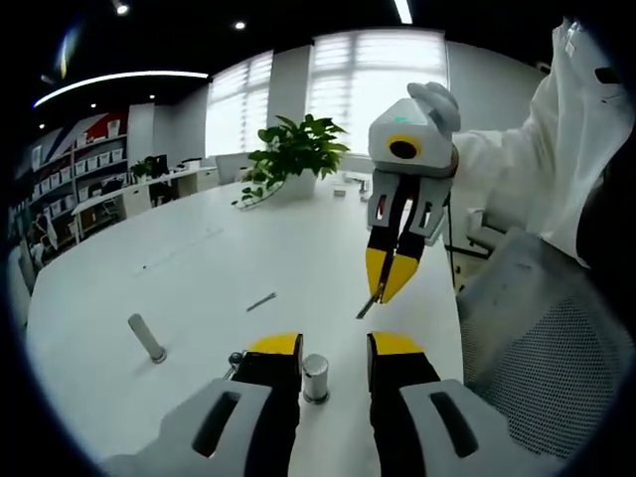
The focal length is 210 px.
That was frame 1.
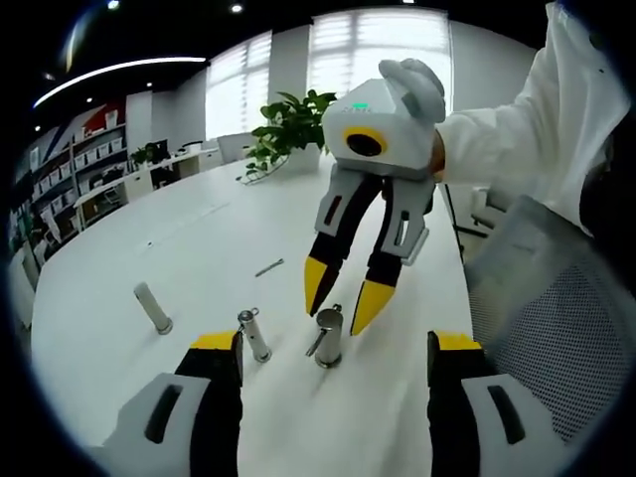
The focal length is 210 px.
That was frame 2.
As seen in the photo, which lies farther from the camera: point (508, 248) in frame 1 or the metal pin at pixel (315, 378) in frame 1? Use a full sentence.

As for point (508, 248) in frame 1 and the metal pin at pixel (315, 378) in frame 1, the farther away is point (508, 248) in frame 1.

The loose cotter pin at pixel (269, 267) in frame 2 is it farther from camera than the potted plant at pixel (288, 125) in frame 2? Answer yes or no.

no

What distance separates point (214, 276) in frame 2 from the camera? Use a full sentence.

Looking through the camera, point (214, 276) in frame 2 is about 0.271 metres away.

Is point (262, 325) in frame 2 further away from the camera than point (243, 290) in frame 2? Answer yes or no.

no

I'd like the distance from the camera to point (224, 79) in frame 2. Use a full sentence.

Point (224, 79) in frame 2 has a depth from the camera of 2.592 metres.

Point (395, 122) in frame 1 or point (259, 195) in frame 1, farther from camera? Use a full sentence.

Of point (395, 122) in frame 1 and point (259, 195) in frame 1, the camera is farther from point (259, 195) in frame 1.

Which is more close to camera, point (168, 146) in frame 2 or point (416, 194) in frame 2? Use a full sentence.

Point (168, 146) in frame 2 and point (416, 194) in frame 2 differ in depth, and the closer of them is point (416, 194) in frame 2.

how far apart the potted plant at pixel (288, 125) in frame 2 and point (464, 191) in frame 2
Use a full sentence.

From the potted plant at pixel (288, 125) in frame 2 to point (464, 191) in frame 2 it is 2.116 metres.

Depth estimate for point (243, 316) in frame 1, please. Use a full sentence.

In camera coordinates, point (243, 316) in frame 1 has a depth of 0.258 metres.

